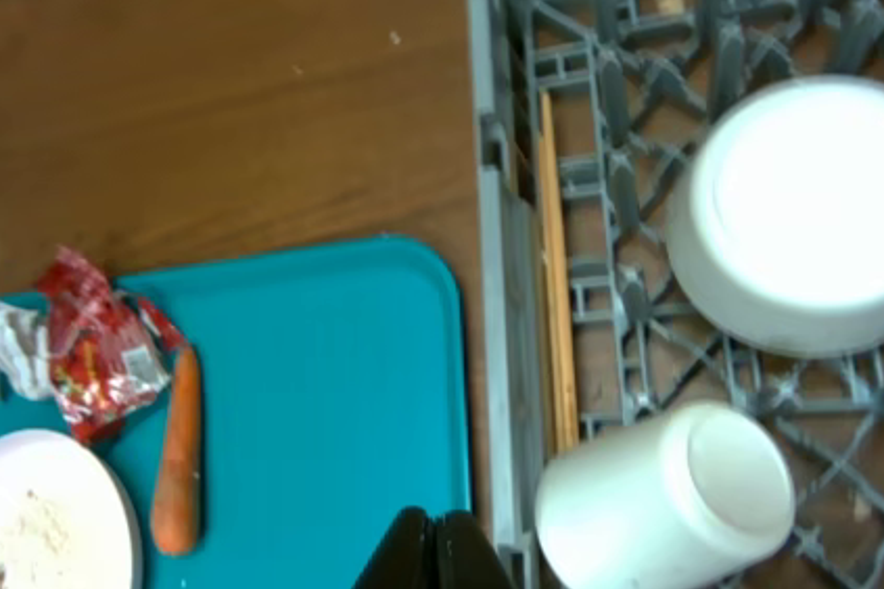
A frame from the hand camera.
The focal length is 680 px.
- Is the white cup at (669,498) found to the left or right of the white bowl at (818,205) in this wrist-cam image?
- Left.
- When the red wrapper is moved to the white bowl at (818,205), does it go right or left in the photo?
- Right.
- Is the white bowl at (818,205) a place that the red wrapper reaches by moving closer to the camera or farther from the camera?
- Closer.
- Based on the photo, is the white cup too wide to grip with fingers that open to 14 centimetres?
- No.
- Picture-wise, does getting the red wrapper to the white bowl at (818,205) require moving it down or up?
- Up.
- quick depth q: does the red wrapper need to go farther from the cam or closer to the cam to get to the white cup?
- Closer.
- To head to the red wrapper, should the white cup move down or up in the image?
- Up.
